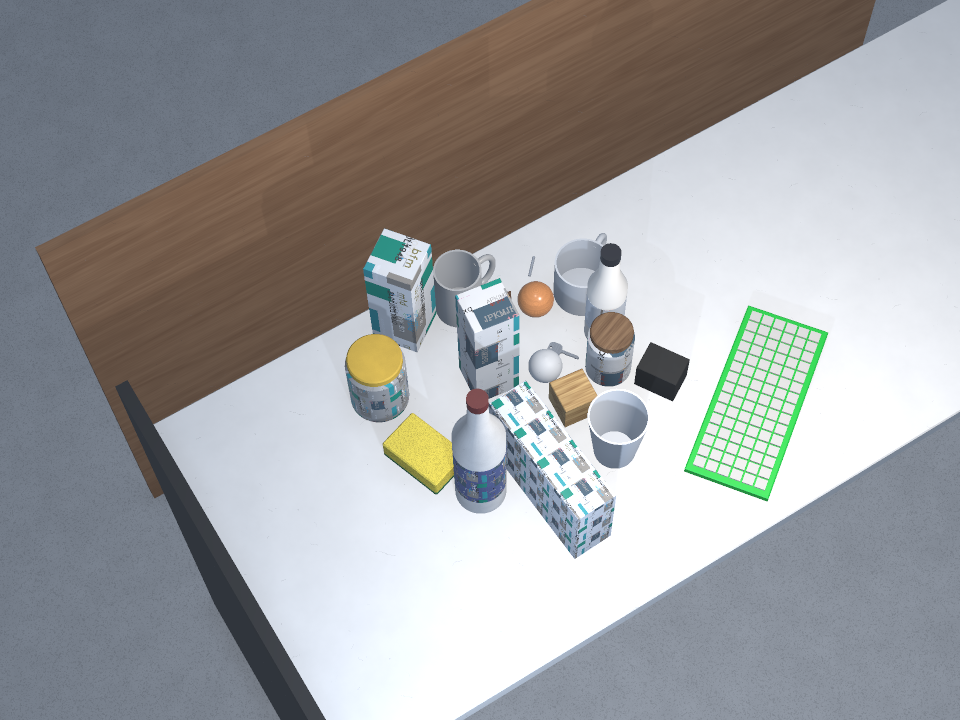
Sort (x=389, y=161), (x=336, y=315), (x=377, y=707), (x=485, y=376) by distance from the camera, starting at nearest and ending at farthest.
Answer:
(x=377, y=707) < (x=485, y=376) < (x=389, y=161) < (x=336, y=315)

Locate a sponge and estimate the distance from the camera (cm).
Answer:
[421,453], 247.1 cm

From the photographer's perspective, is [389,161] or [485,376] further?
[389,161]

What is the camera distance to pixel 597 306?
2489 millimetres

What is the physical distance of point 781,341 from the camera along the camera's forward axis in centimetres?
257.4

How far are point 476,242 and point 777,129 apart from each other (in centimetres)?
70.1

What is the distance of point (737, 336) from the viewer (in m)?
2.582

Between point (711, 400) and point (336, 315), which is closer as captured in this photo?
point (711, 400)

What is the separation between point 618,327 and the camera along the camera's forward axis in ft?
8.108

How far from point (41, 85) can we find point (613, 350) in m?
1.923

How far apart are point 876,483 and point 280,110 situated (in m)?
1.549

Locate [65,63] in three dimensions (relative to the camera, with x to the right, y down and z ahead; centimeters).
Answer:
(-95.5, -68.3, 385.8)

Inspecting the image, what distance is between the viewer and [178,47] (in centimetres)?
387.5

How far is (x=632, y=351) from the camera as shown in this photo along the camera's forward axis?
2.498 meters

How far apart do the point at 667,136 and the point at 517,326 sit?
42.27 inches

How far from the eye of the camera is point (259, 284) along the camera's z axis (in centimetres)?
293.2

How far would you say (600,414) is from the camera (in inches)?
97.13

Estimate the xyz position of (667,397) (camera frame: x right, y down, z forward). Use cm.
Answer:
(28.5, 5.7, 254.3)
